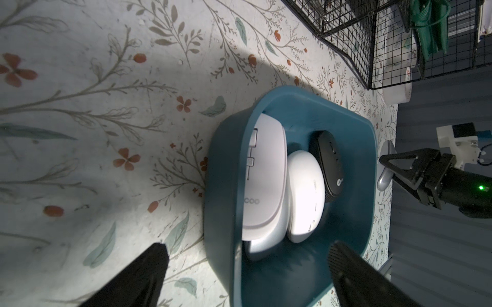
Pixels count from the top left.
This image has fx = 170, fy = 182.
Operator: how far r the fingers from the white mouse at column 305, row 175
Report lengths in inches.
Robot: 4.9
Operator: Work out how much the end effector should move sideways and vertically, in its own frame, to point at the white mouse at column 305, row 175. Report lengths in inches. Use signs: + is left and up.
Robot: [-2.7, -0.8]
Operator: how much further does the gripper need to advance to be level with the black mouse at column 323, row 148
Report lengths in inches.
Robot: 5.9
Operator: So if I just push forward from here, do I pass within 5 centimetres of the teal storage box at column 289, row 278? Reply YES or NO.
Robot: NO
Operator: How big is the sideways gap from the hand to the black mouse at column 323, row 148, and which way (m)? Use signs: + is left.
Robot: -0.107
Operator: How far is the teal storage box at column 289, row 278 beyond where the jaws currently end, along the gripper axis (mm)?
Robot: 35
